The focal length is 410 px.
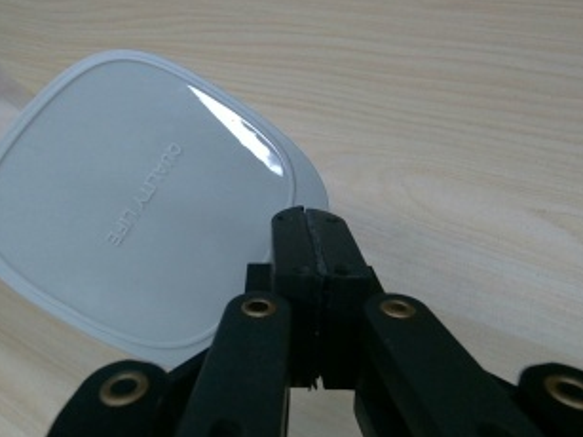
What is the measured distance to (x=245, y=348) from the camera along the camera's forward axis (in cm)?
6.2

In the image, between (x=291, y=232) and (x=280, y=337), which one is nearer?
(x=280, y=337)

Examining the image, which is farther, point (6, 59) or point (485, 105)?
point (6, 59)

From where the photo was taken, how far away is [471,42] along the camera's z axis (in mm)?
289

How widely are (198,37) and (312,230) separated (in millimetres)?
301

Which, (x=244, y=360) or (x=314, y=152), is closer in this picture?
(x=244, y=360)

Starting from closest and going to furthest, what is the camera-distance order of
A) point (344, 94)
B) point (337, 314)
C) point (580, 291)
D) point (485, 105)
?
point (337, 314) < point (580, 291) < point (485, 105) < point (344, 94)

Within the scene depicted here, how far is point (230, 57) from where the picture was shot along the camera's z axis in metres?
0.325

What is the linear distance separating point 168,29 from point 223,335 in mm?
361

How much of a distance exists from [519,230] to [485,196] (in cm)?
2.5

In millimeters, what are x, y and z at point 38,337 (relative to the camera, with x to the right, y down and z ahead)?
(-153, 72, 240)

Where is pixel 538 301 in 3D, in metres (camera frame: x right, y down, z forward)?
(0.119, 0.040, 0.206)

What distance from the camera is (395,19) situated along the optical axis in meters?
0.312

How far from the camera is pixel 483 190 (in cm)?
23.7

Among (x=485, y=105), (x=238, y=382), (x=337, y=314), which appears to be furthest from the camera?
(x=485, y=105)

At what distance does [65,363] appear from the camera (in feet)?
0.753

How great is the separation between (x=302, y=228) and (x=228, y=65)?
10.09 inches

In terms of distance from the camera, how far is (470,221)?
23.0 cm

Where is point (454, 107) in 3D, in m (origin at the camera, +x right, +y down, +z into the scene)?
(0.103, -0.070, 0.266)

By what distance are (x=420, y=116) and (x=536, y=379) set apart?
0.230 meters

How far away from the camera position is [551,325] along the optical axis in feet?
0.655

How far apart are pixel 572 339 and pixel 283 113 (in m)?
0.208

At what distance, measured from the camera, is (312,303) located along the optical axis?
0.267 ft
